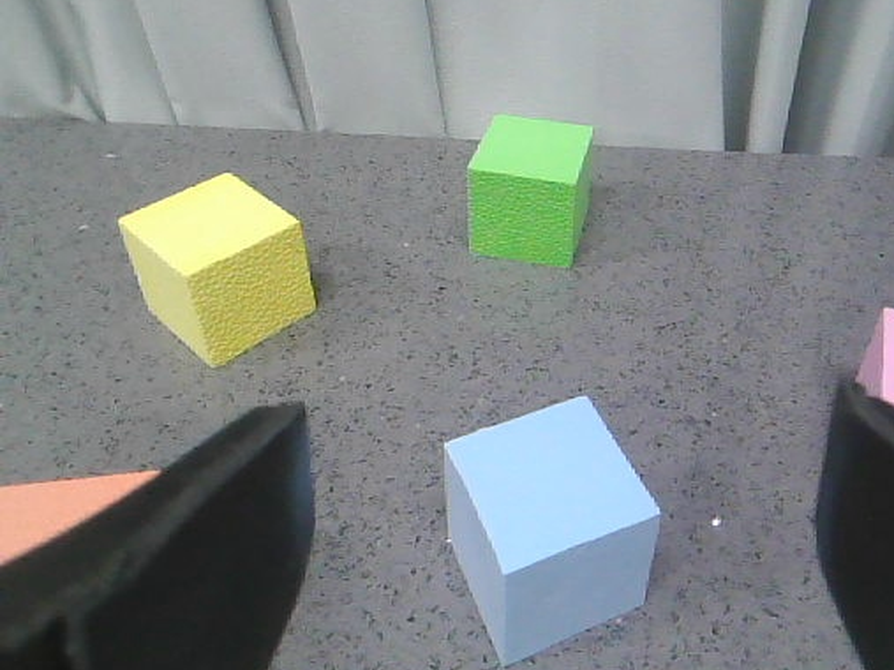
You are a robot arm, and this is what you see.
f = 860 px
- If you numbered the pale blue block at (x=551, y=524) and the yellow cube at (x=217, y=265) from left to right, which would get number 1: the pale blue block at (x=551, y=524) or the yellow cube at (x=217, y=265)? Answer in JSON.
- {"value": "the yellow cube"}
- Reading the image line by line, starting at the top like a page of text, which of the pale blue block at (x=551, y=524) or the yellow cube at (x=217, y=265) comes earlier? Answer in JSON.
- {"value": "the yellow cube"}
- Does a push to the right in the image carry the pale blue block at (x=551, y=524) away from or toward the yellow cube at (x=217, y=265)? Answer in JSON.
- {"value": "away from"}
